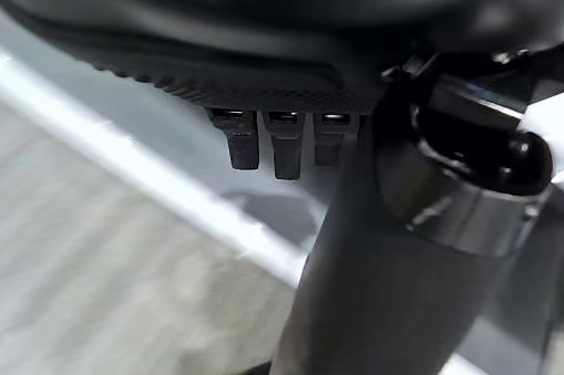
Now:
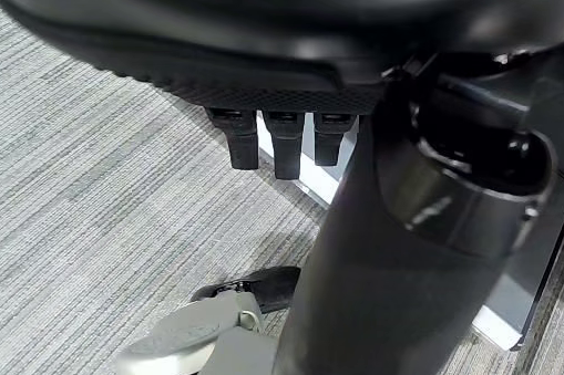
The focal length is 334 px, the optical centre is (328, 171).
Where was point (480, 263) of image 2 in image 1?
on the gripper
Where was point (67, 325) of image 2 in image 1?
out of view
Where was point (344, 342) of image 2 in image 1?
on the gripper
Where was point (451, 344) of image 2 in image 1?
on the gripper
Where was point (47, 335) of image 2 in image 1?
out of view
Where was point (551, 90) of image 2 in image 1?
on the gripper
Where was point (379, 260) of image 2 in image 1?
on the gripper
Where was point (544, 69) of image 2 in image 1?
on the gripper
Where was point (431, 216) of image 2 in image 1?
on the gripper
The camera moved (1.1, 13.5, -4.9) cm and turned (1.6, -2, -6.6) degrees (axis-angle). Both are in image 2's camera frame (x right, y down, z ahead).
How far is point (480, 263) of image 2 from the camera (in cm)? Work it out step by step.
Match in image 1: it moves with the camera, so can't triangulate
Estimated depth ≈ 6.5 cm
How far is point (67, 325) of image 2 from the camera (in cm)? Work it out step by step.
Match in image 1: out of view, so can't triangulate
Estimated depth ≈ 50.5 cm
